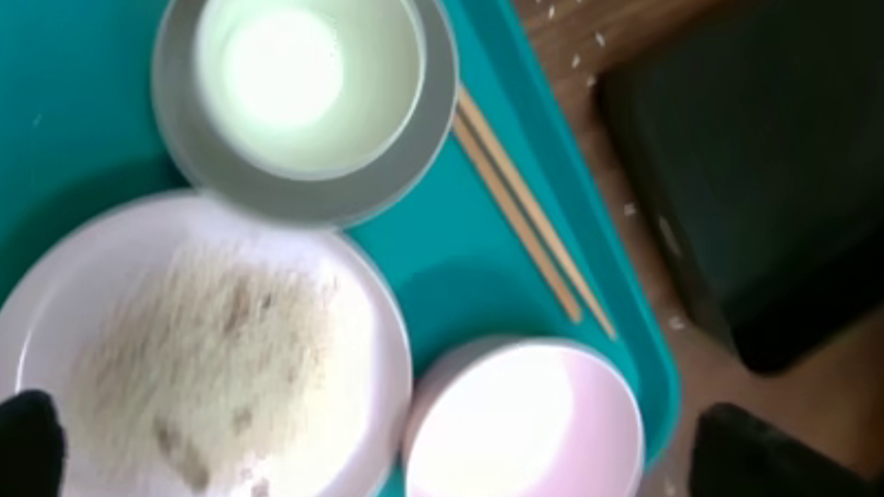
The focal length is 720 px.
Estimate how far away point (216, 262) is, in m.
0.315
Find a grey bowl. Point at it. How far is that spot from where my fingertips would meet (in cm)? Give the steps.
Where the fingertips would meet: at (372, 430), depth ≈ 9.5 cm
Grey bowl: at (330, 201), depth ≈ 29.1 cm
Forward = object depth - fingertip depth = 29.1 - 9.5 = 19.6 cm
Right of the fingertips ≈ -1.9 cm
Down from the fingertips ≈ -2.4 cm
Total distance = √(forward² + right² + down²) = √(19.6² + (-1.9)² + (-2.4)²) = 19.8 cm
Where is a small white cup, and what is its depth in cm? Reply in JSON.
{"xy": [330, 7], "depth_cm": 24.1}
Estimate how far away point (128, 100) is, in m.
0.308
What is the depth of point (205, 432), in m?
0.324
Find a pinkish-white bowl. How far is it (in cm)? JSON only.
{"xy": [522, 447], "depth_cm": 37.4}
